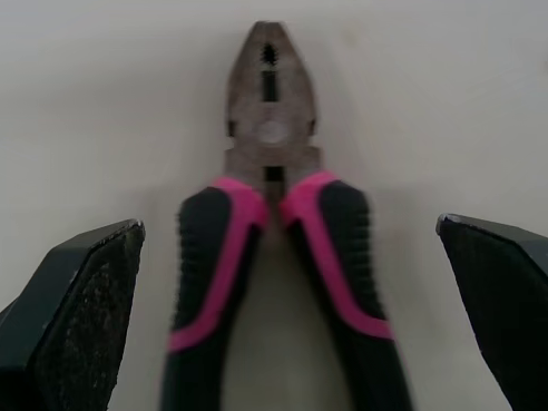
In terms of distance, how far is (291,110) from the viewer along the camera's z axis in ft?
0.402

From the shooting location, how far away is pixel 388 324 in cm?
10.1

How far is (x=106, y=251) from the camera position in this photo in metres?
0.080

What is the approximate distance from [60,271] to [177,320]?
0.113 feet

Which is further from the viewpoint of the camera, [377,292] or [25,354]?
[377,292]

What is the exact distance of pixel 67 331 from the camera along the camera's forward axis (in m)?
0.062

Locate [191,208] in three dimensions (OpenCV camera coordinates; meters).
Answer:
(-0.020, 0.001, 0.108)

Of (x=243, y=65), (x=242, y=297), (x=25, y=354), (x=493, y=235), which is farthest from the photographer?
(x=243, y=65)

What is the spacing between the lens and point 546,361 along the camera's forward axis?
6.9cm

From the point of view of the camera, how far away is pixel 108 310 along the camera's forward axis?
0.080 metres

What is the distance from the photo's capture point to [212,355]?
95mm

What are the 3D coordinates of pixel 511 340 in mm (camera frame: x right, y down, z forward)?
(40, 23, 77)

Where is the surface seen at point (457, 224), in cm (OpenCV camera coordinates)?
(3.9, 0.4, 9.6)

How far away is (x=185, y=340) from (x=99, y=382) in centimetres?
2.3

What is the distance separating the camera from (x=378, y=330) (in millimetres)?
99

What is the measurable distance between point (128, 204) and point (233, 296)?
49 millimetres

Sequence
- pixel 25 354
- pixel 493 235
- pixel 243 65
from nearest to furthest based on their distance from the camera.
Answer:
pixel 25 354
pixel 493 235
pixel 243 65

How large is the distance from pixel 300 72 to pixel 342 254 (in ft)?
0.180

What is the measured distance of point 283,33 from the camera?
131 millimetres

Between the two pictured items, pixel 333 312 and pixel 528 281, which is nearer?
pixel 528 281

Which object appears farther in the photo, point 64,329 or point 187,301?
point 187,301
